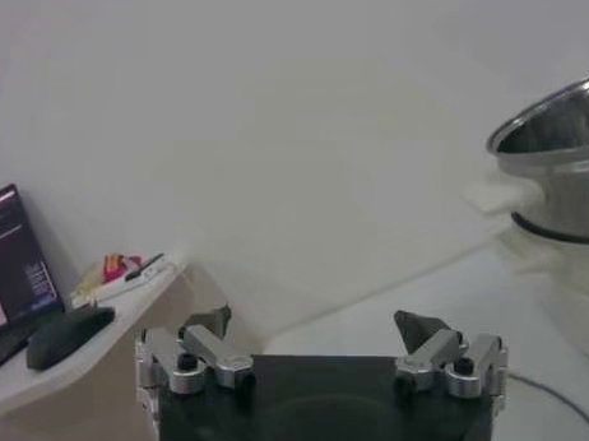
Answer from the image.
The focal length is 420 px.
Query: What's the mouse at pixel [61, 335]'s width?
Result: The span of the mouse at pixel [61, 335] from edge to edge is 4.3 cm.
